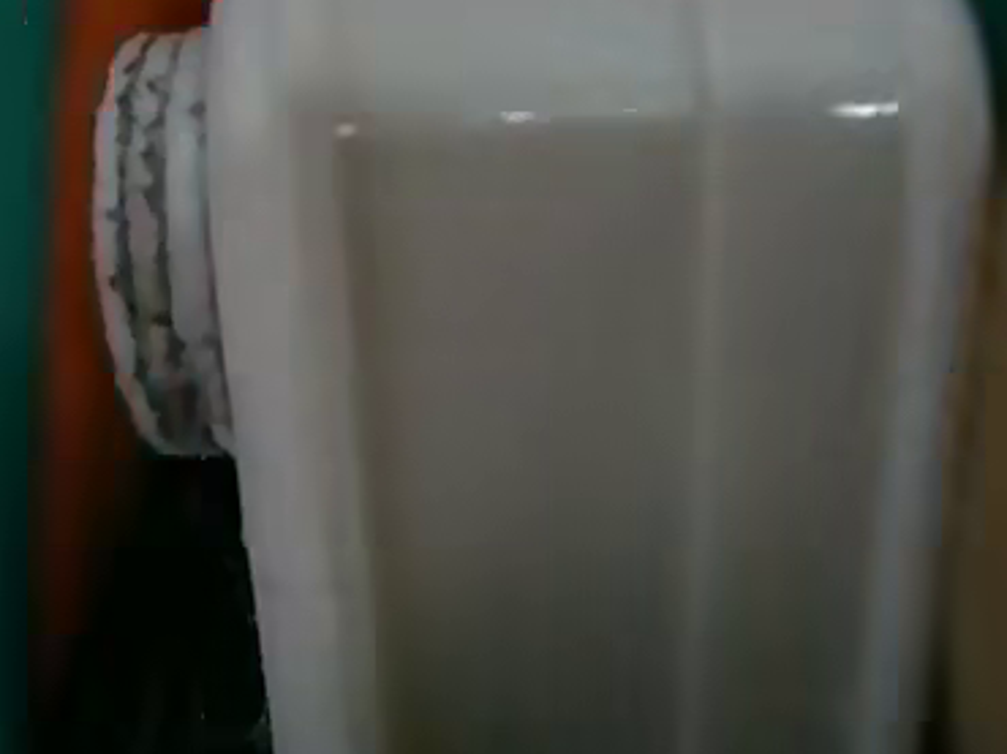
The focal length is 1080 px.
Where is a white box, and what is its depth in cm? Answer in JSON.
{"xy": [594, 496], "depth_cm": 5.3}
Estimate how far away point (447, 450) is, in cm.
5.2
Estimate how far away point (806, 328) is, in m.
0.05
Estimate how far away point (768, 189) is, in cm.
5.0
